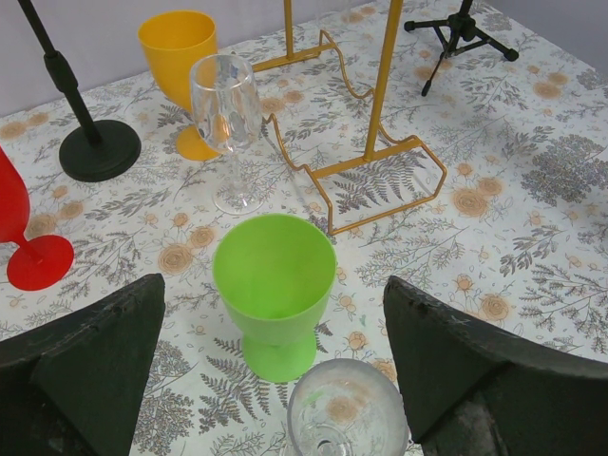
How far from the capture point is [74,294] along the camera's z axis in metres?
0.432

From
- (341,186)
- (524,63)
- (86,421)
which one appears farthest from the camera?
(524,63)

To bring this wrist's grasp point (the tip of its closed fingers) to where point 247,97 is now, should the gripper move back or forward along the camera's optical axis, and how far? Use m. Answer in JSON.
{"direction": "forward", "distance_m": 0.230}

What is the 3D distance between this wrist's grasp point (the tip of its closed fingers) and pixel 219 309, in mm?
299

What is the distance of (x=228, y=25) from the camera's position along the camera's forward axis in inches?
27.13

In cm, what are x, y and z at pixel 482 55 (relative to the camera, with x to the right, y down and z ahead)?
(29.9, -29.1, 70.8)

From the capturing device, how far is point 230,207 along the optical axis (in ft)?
1.662

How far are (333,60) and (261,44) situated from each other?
13.3 cm

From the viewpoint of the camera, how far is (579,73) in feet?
2.245

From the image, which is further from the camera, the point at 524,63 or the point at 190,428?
the point at 524,63

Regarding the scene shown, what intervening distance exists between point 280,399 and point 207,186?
0.280 meters

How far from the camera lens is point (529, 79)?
0.673 metres

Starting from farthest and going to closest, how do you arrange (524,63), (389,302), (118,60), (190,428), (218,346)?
1. (524,63)
2. (118,60)
3. (218,346)
4. (190,428)
5. (389,302)

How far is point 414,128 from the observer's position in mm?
600

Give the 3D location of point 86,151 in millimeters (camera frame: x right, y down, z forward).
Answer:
(-295, -104, 534)

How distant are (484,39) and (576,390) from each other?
2.410 feet

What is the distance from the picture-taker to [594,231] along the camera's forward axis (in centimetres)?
50.4

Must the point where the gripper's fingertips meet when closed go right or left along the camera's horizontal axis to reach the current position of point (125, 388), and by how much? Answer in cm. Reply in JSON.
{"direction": "left", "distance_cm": 3.7}

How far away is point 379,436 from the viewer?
0.352 metres

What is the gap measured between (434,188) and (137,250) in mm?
377

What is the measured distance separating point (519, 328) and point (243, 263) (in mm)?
299

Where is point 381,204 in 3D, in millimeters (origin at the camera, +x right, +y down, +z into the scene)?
(95, -29, 517)

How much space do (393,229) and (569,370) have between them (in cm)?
43.5

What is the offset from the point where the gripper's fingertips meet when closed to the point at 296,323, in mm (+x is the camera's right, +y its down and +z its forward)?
(7, 42, 119)

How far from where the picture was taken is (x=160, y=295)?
14.3 centimetres

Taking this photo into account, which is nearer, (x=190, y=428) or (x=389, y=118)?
(x=190, y=428)

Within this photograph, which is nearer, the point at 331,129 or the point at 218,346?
the point at 218,346
